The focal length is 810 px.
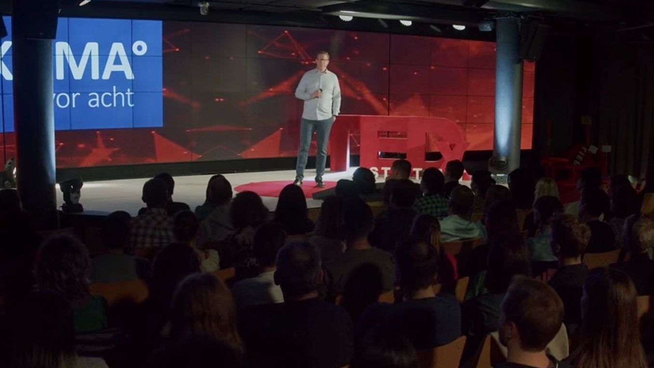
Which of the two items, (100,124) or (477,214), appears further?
(100,124)

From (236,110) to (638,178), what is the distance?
7684 mm

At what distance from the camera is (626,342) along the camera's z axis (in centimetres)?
276

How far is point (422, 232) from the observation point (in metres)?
4.32

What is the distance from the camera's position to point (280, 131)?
13.5 metres

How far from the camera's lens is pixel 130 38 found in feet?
38.3

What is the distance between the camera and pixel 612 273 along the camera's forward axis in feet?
9.15

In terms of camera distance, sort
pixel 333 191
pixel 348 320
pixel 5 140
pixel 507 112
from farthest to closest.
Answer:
pixel 507 112 → pixel 5 140 → pixel 333 191 → pixel 348 320

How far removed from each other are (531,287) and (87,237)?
426 cm

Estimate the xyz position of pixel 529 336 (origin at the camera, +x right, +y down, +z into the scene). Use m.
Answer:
(0.58, 0.43, 2.33)

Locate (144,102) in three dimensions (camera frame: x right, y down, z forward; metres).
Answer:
(-2.74, -1.23, 12.00)

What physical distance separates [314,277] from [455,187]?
8.20ft

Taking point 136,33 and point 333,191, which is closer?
point 333,191

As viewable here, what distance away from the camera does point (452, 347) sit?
300cm

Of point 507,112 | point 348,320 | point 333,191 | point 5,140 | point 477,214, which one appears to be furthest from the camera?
point 507,112

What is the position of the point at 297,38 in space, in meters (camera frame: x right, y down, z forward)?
(-0.48, -2.39, 13.36)

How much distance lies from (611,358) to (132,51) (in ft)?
33.0

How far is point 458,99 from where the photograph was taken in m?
15.4

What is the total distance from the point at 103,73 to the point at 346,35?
170 inches

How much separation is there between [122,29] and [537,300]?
10.2 metres

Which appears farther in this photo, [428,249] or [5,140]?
[5,140]

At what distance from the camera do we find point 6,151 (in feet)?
35.4

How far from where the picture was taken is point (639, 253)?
4281mm
